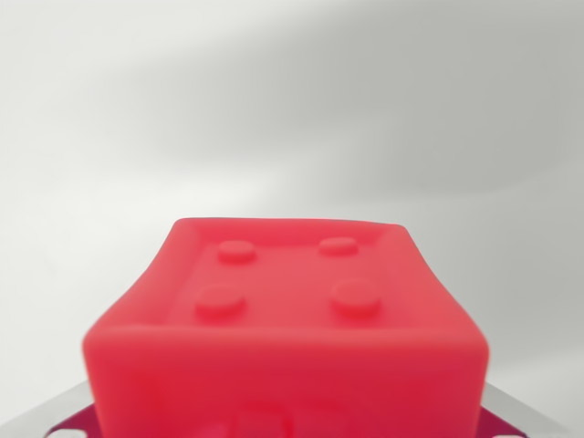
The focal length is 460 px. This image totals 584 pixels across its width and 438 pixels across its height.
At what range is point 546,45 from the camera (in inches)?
7.74

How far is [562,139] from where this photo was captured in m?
0.208

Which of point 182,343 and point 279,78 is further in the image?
point 279,78

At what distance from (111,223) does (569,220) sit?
21.6 centimetres

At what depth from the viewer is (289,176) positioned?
8.44 inches

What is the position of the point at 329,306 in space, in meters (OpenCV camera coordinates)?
(0.005, 0.013, 0.071)

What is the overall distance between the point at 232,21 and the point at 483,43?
0.349 ft

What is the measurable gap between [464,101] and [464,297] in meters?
0.095

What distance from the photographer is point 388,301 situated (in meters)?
0.073

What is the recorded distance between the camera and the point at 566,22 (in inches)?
7.64

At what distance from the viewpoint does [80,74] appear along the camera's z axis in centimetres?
20.2

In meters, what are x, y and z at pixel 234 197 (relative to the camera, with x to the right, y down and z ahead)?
(-0.030, -0.011, 0.217)

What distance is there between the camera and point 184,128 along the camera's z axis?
20.8 centimetres

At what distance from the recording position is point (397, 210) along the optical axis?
8.60 inches

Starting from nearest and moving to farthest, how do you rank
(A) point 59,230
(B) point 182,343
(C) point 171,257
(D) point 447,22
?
1. (B) point 182,343
2. (C) point 171,257
3. (D) point 447,22
4. (A) point 59,230

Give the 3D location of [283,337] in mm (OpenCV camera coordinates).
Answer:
(-2, 16, 63)

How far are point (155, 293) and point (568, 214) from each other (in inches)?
8.19

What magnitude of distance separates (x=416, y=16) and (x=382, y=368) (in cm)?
17.2

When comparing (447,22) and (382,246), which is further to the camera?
(447,22)

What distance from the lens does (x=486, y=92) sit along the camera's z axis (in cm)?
20.2

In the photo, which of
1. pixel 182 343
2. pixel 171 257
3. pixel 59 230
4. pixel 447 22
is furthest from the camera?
pixel 59 230

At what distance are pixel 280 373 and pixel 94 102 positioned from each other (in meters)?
0.182

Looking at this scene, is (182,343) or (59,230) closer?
(182,343)
